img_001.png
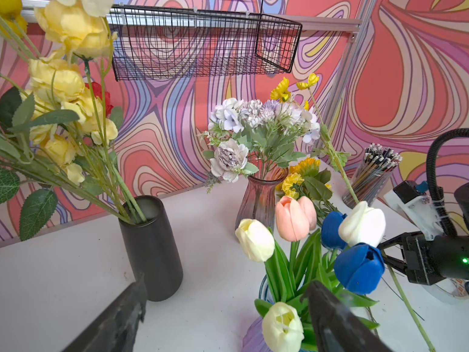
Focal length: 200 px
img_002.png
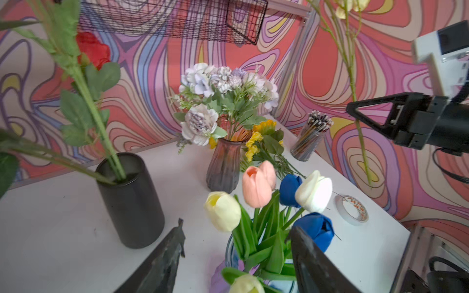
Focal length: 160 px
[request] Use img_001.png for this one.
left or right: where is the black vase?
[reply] left
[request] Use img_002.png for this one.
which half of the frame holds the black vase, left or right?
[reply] left
